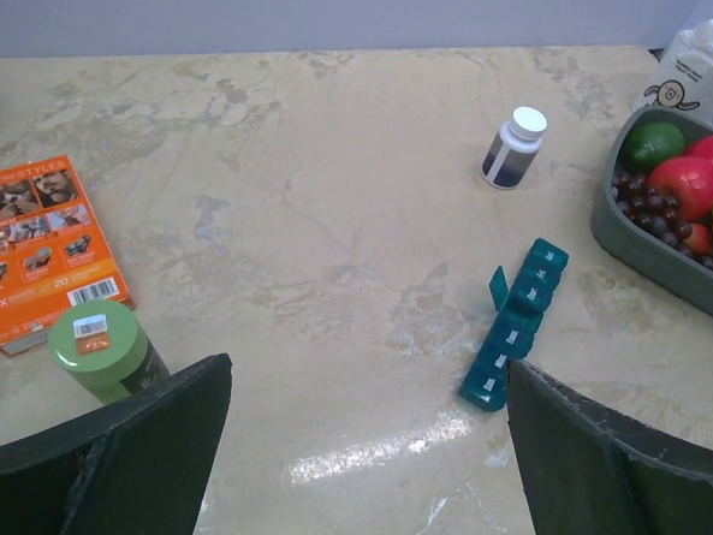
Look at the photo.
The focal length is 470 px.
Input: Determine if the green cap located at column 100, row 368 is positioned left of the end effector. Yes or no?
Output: Yes.
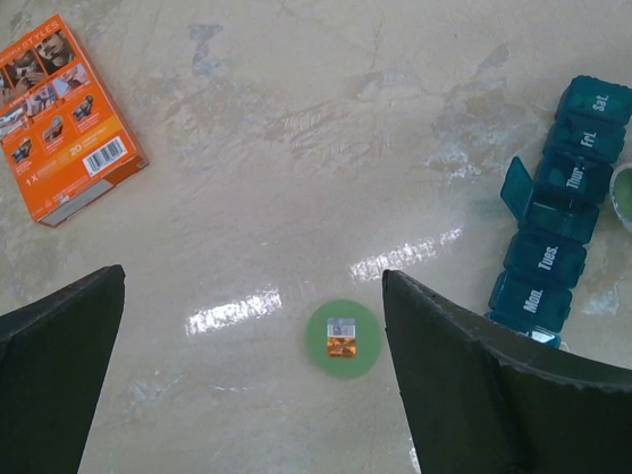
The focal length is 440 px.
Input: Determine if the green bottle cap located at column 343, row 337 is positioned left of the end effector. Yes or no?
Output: No.
